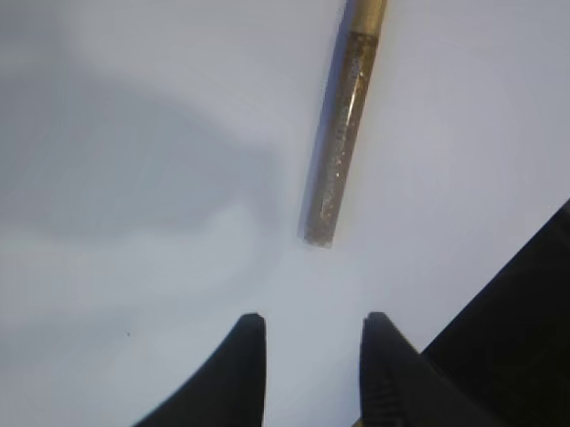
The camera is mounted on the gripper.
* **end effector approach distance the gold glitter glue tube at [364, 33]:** 11.2 cm
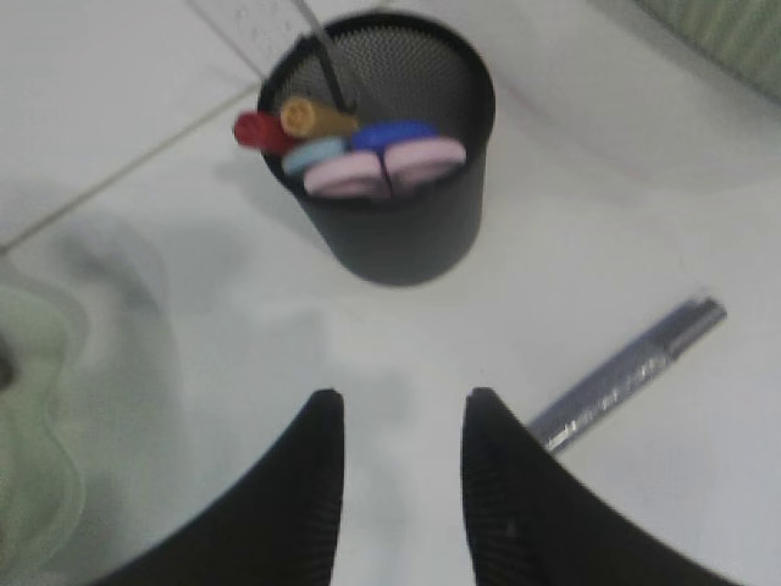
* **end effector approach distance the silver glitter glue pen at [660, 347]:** 13.3 cm
